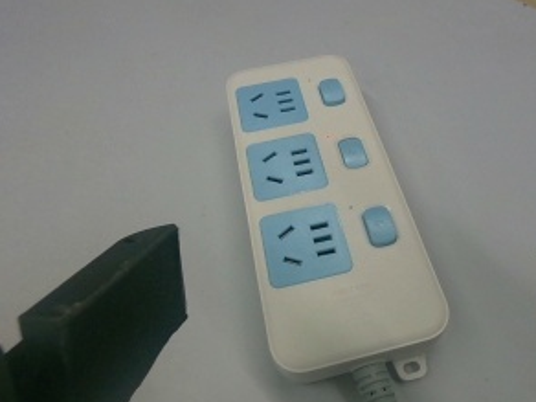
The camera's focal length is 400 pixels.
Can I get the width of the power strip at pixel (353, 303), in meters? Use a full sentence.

The real-world width of the power strip at pixel (353, 303) is close to 0.068 meters.

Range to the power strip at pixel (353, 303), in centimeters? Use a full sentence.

The distance from the camera to the power strip at pixel (353, 303) is 15.4 centimeters.

